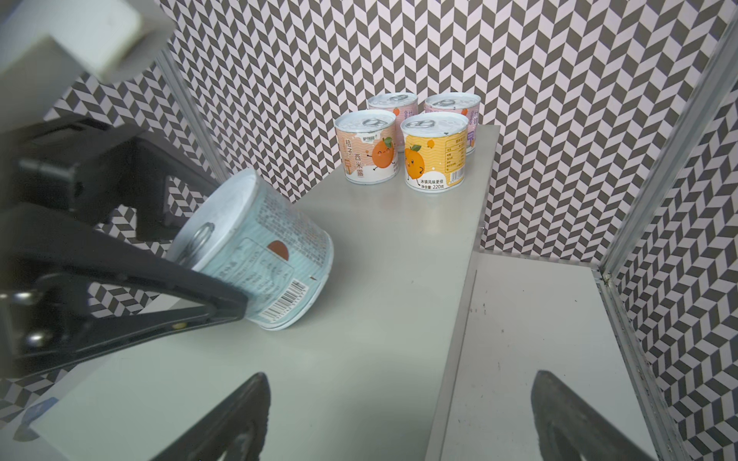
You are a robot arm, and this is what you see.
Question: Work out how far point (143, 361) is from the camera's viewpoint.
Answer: 16.8 centimeters

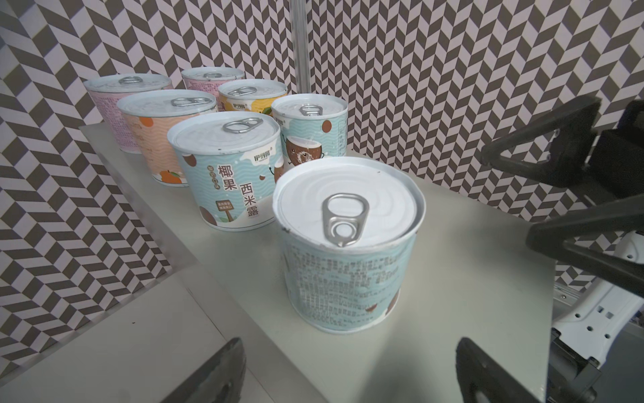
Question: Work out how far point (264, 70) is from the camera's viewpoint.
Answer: 61.2 centimeters

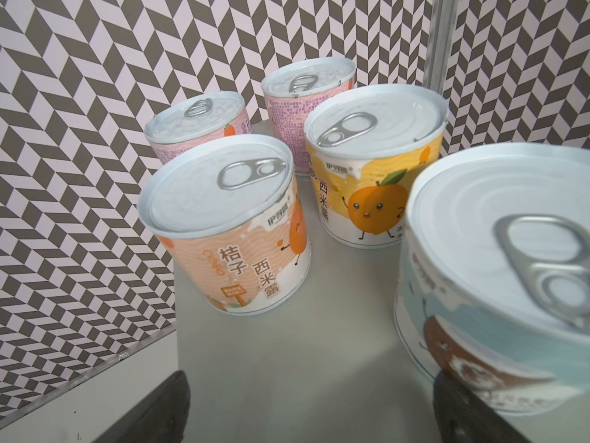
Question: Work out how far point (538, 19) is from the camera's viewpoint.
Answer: 37.3 centimeters

